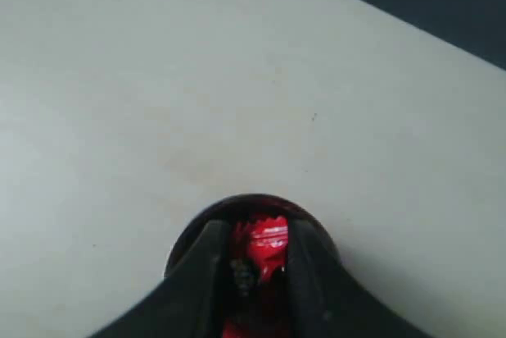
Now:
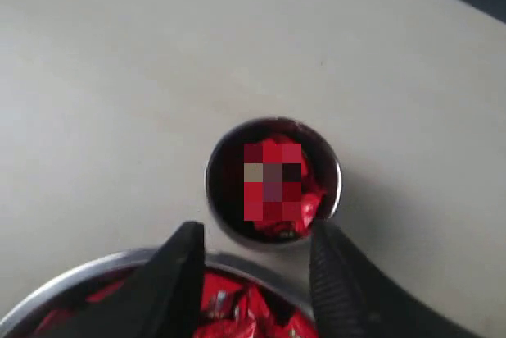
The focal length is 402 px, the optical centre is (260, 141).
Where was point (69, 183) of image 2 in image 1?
[20, 272]
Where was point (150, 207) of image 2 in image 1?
[117, 302]
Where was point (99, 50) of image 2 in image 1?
[68, 112]
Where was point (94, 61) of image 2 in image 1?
[62, 124]
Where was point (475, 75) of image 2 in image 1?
[495, 138]
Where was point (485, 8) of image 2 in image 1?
[500, 64]
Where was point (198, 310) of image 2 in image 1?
on the gripper
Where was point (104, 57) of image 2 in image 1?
[73, 120]
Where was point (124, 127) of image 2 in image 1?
[91, 201]
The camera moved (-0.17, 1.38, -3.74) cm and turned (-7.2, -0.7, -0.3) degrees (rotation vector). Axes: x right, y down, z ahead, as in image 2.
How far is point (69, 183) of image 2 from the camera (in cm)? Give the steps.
Match in image 1: (20, 272)
Lens distortion: small
Without the rotation = (20, 272) rotated by (7.2, 0.7, 0.3) degrees = (34, 216)
Disparity in x = 34 − 69 = -35 px
Pixels from centre = 34 − 260 = -226 px
Depth = (focal length × move right − pixels from centre × move ahead) ÷ disparity = (402 × (-0.17) − (-226) × (-3.74)) ÷ (-35) = (-68.34 − 845.24) ÷ (-35) = -913.58 ÷ (-35) = 26.1 cm
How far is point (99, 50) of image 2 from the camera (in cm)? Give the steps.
Match in image 1: (68, 112)
Lens distortion: small
Without the rotation = (68, 112) rotated by (7.2, 0.7, 0.3) degrees = (71, 60)
Disparity in x = 71 − 99 = -28 px
Pixels from centre = 71 − 260 = -189 px
Depth = (focal length × move right − pixels from centre × move ahead) ÷ disparity = (402 × (-0.17) − (-189) × (-3.74)) ÷ (-28) = (-68.34 − 706.86) ÷ (-28) = -775.2 ÷ (-28) = 27.7 cm
